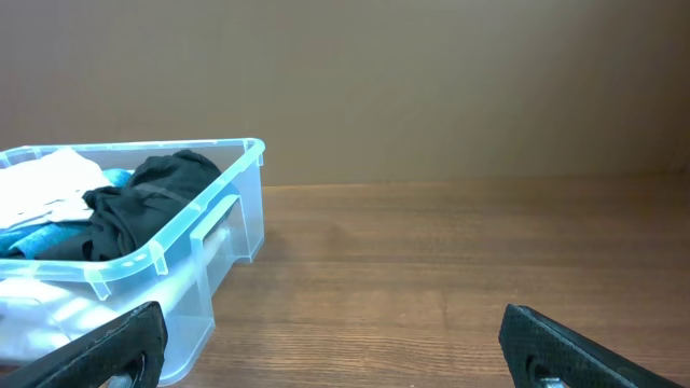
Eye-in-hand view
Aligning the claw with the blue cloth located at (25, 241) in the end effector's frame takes 0.302 m left and 0.108 m down.
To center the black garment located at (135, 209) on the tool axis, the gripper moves 0.191 m left and 0.076 m down.
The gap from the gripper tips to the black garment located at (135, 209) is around 0.295 m.
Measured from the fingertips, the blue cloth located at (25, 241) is 0.381 m away.
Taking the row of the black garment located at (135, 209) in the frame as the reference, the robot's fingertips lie below it.
